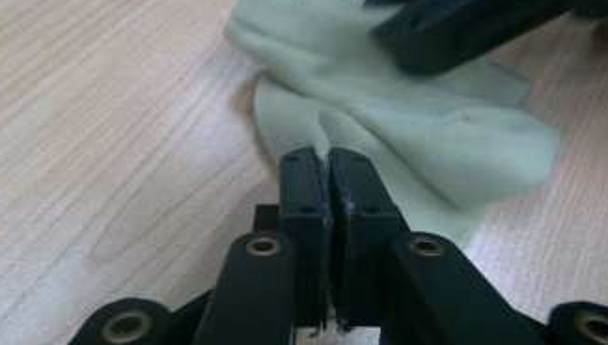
i need the depth for the sock located at column 420, row 129
a: 0.05m
b: 0.25m
c: 0.12m
c
Of the two, the spot at column 528, row 94 and the spot at column 241, row 144, which one is farther back?
a: the spot at column 528, row 94
b: the spot at column 241, row 144
a
What is the distance between the sock located at column 420, row 129 and the spot at column 263, row 215, measured point to point?
a: 0.05m
b: 0.10m
c: 0.01m
d: 0.03m
a
